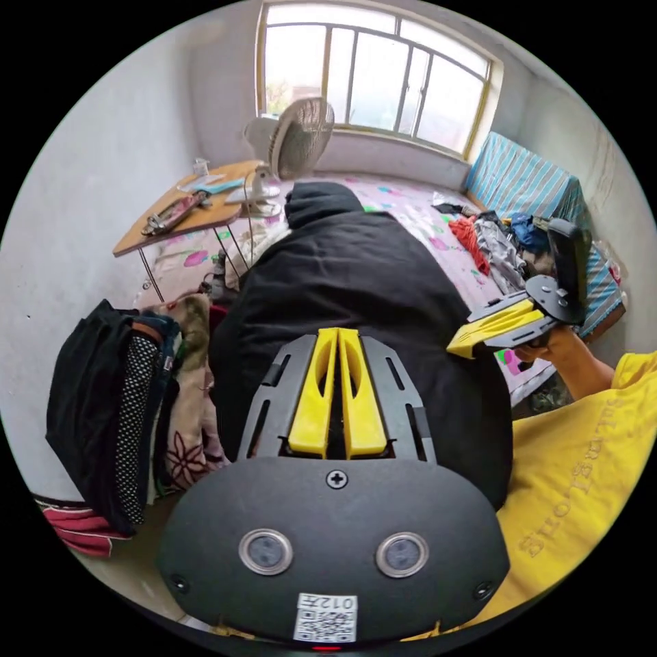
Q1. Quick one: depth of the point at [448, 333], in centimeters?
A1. 24.9 centimeters

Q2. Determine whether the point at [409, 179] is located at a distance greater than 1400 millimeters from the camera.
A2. yes

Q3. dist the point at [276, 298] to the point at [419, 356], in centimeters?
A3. 20.7 centimeters

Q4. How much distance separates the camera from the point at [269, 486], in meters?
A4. 0.044 meters

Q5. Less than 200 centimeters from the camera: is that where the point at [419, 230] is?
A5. yes

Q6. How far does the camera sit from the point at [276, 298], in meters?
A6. 0.257 meters

